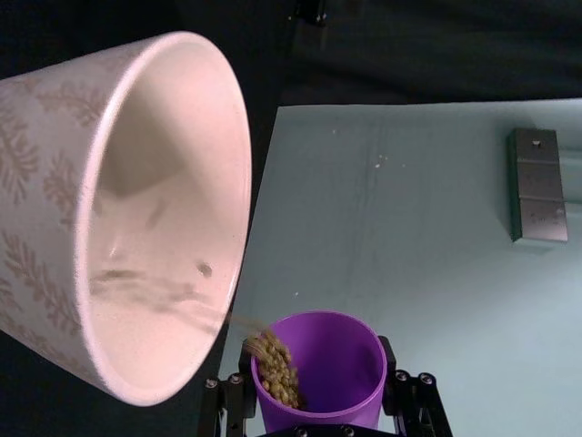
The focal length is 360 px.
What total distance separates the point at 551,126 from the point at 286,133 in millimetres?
609

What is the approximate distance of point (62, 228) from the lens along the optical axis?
0.08 m

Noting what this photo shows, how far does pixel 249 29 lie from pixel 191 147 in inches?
10.35

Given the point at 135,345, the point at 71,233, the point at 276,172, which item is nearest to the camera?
the point at 71,233

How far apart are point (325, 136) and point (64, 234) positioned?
2.737ft

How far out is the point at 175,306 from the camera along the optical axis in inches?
6.99

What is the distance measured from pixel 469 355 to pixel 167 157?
692 mm

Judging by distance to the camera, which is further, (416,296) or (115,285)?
(416,296)

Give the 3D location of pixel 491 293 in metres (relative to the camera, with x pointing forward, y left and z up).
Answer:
(0.705, -0.399, -0.148)

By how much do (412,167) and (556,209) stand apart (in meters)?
0.29

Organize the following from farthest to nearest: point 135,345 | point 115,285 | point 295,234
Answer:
1. point 295,234
2. point 115,285
3. point 135,345

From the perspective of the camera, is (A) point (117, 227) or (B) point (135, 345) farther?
(A) point (117, 227)

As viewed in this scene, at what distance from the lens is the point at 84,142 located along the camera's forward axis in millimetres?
80

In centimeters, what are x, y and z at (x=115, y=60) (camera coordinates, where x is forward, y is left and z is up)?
(9.2, 4.6, 4.1)

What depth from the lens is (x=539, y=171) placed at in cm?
75.2

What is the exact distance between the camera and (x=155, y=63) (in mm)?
111

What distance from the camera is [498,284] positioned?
2.330 feet

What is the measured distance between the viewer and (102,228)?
18.0cm

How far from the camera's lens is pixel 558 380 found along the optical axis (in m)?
0.64

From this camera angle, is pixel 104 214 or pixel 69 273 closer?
pixel 69 273

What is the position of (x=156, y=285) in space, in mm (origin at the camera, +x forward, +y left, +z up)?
(182, 68, -34)

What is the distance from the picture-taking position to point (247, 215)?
0.21 metres

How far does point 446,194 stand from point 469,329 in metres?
0.28
